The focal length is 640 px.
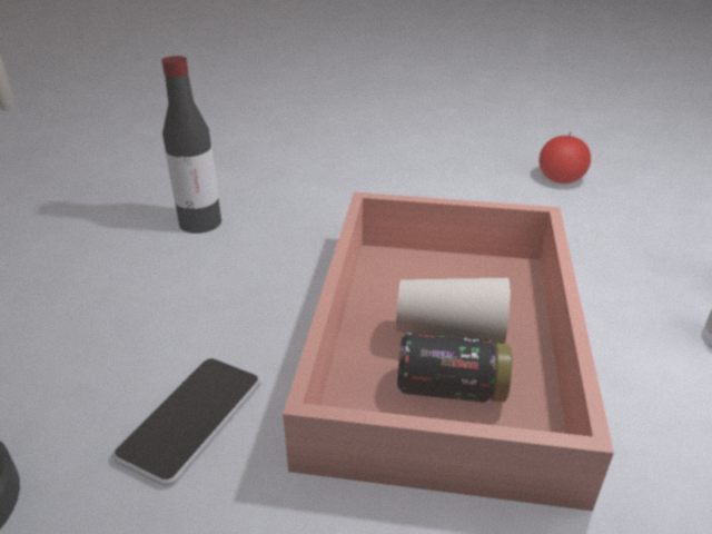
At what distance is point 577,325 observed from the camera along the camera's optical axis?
2.002 feet

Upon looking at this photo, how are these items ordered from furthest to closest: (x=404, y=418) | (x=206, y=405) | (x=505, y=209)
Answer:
(x=505, y=209) → (x=206, y=405) → (x=404, y=418)

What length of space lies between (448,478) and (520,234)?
0.375m

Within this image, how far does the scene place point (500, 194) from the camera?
0.977m

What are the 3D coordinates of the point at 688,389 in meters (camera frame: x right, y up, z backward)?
(0.335, -0.124, -0.644)

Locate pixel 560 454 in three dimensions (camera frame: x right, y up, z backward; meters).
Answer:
(0.159, -0.146, -0.498)

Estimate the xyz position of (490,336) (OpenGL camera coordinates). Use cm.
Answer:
(13.5, -7.0, -64.2)

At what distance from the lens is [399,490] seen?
1.797ft

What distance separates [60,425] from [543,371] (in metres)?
0.480

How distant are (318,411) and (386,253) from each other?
35.3 cm

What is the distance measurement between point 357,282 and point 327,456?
0.285m

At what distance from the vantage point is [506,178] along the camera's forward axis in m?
1.019

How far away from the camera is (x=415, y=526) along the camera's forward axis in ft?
1.704

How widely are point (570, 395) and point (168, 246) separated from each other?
0.543 metres

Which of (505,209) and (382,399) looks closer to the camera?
(382,399)

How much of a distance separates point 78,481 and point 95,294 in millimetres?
275

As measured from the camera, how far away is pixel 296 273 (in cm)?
80.7

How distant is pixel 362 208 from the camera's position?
2.688 feet

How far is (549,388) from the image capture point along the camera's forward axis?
0.641 meters

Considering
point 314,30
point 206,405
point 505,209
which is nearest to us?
point 206,405

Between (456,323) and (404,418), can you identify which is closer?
(404,418)

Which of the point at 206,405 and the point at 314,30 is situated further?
the point at 314,30

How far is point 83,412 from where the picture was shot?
619 mm
